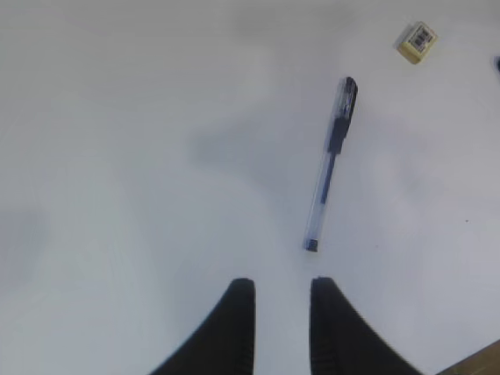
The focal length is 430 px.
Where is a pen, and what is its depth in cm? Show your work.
Location: (348, 92)
Edges: (309, 249), (352, 78)
Size in pixels = √((352 - 309)² + (249 - 78)²) = 176 px
Real size ≈ 14.8 cm
Distance = focal length × real size / size in pixels = 430 × 14.8 / 176 = 36.2 cm
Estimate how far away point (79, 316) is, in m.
0.282
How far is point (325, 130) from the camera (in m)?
0.354
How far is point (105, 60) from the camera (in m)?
0.313
